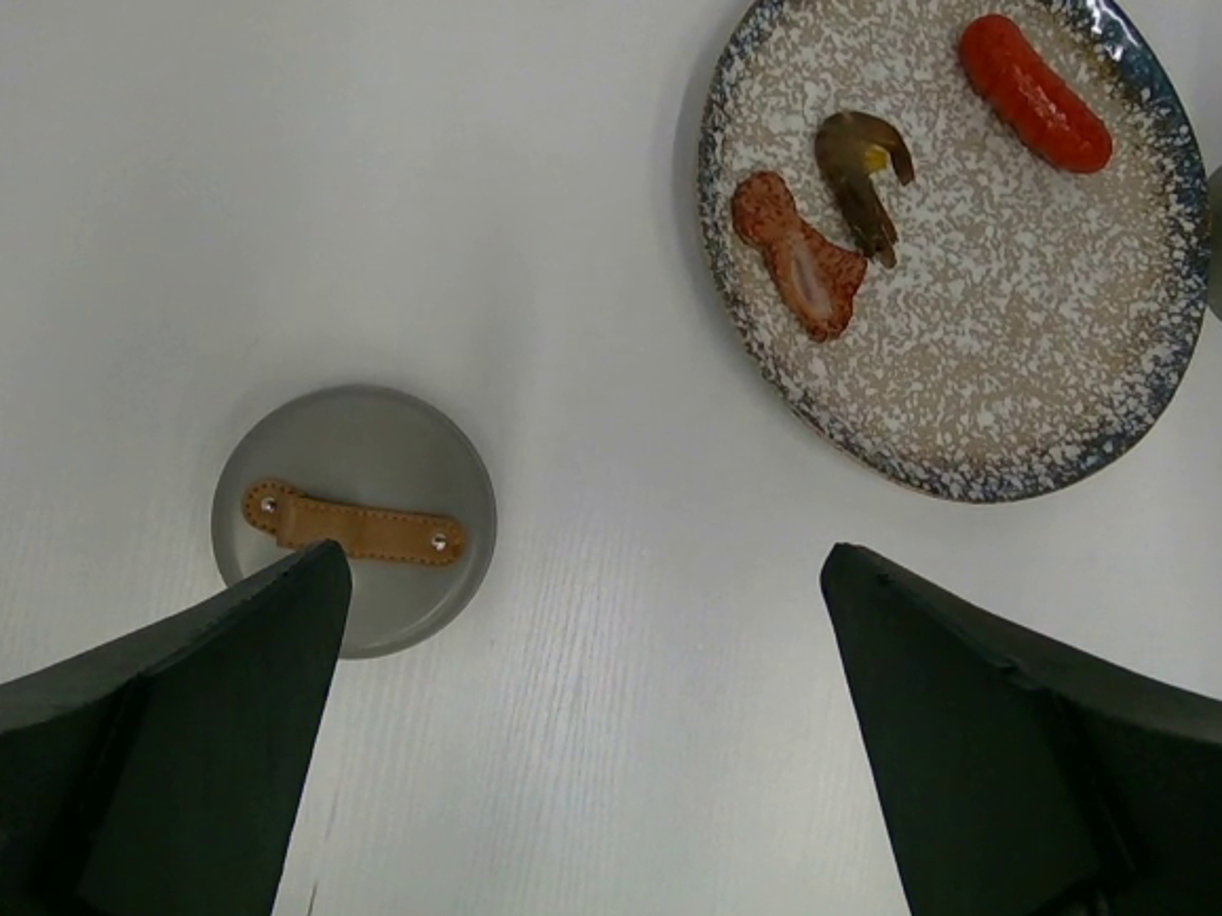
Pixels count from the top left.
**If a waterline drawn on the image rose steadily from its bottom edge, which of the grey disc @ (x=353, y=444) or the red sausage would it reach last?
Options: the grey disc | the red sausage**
the red sausage

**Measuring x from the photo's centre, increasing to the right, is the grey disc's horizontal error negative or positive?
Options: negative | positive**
negative

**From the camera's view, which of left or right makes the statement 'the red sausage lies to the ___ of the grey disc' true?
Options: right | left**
right

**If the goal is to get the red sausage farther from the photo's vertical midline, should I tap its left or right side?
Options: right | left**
left

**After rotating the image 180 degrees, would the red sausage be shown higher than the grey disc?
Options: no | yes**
no

